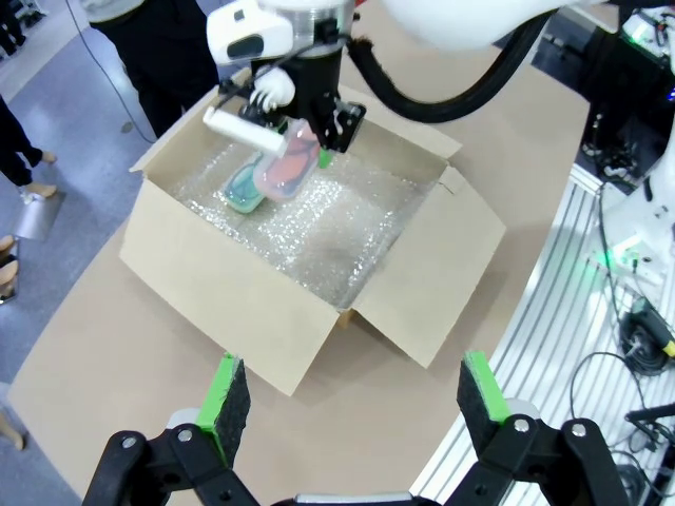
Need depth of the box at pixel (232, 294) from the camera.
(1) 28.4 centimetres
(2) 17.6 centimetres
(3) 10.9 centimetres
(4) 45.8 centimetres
4
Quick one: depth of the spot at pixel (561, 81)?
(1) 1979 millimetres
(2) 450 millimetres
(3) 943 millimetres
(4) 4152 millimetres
1
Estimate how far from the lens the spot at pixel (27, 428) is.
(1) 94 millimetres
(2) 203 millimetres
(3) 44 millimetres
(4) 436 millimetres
4
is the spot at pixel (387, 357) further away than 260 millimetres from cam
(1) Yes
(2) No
1
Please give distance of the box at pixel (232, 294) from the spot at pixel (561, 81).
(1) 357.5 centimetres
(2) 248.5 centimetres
2
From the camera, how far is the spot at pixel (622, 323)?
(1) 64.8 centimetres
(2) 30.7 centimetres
1
